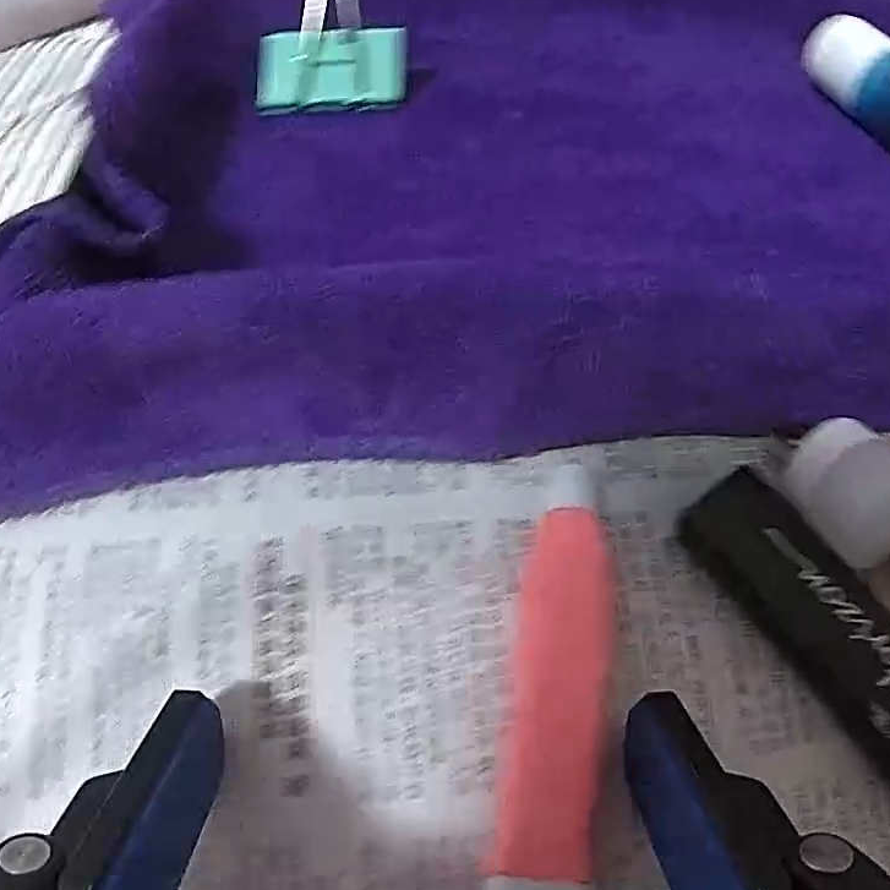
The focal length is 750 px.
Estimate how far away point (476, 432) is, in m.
0.142
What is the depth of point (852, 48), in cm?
19.7
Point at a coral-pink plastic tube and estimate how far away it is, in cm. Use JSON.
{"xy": [556, 727], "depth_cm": 11.2}
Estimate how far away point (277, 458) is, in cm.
14.6
